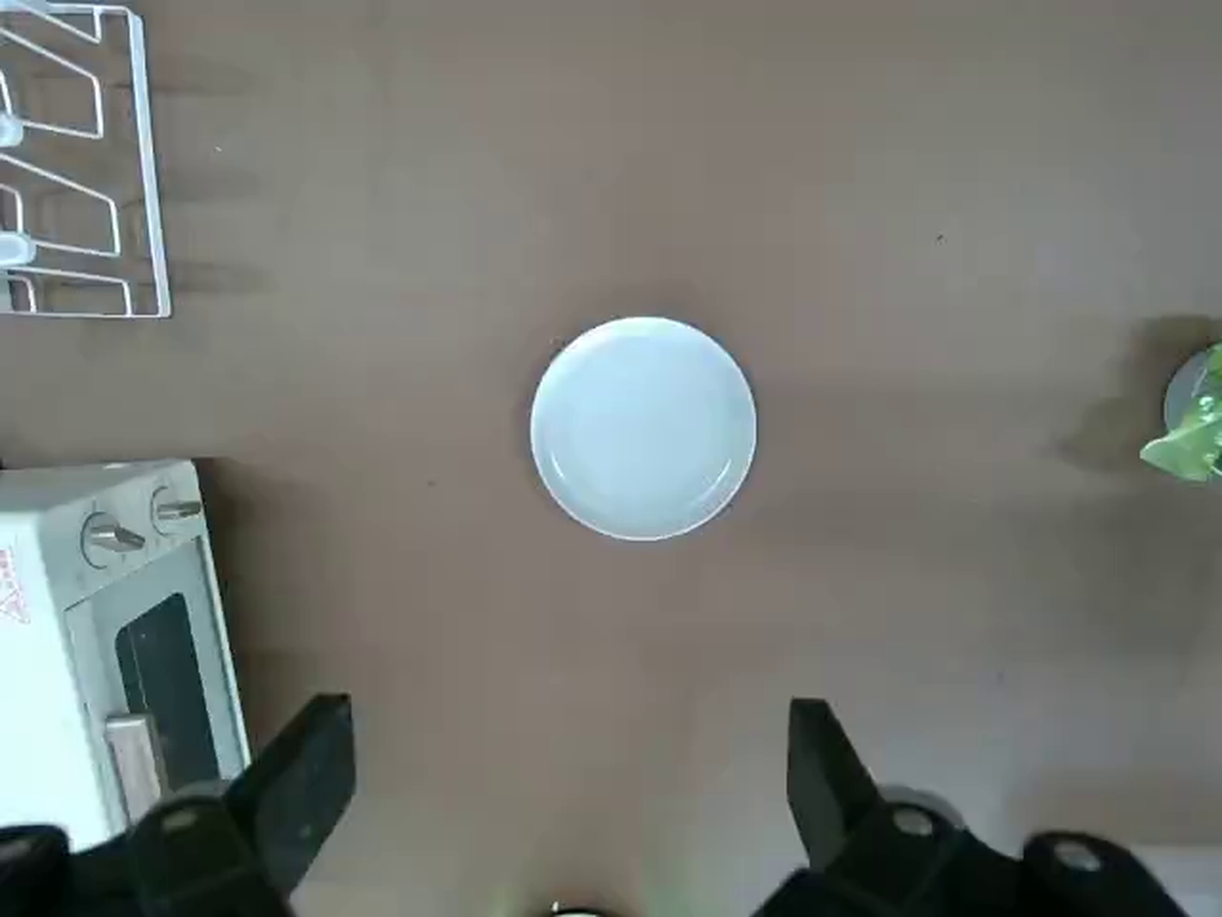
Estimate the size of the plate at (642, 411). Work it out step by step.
Real size ~ 18.3 cm
Opposite edges: (531, 428), (755, 428)
Apparent size = 755 - 531 = 224 px
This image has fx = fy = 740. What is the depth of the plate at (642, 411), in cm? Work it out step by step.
Distance = focal length * real size / apparent size = 740 * 18.3 / 224 = 60.5 cm
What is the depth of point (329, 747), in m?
0.13
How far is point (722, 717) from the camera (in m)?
0.68
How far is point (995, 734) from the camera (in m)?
0.68
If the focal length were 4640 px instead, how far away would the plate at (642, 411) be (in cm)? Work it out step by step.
Distance = focal length * real size / apparent size = 4640 * 18.3 / 224 = 379.1 cm
